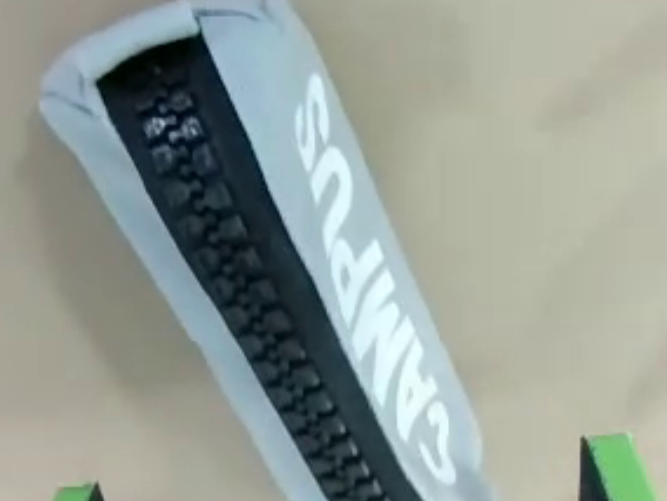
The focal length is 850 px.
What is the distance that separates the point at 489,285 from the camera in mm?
311

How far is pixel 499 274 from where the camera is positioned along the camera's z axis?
31.0 cm

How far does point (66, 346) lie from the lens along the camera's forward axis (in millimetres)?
292

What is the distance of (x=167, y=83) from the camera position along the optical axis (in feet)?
0.610

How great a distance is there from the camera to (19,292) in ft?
0.920

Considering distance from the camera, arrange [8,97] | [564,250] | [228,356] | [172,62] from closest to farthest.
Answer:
[172,62], [228,356], [8,97], [564,250]

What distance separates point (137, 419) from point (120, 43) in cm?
16.8

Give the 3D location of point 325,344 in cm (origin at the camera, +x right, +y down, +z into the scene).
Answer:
(-0.2, 2.2, 19.9)

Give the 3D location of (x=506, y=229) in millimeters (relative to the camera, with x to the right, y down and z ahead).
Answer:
(62, -8, 303)

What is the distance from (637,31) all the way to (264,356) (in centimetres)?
18.0

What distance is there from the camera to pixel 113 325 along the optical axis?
11.48 inches

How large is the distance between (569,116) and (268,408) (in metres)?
0.153

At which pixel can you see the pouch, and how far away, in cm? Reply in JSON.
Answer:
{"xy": [273, 285], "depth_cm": 19.3}

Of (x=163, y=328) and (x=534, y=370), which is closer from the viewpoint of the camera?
(x=163, y=328)

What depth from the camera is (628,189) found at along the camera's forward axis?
1.002 ft

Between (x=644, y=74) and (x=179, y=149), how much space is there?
0.183 m

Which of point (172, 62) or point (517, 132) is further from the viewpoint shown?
point (517, 132)

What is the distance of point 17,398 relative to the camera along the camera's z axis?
0.297m
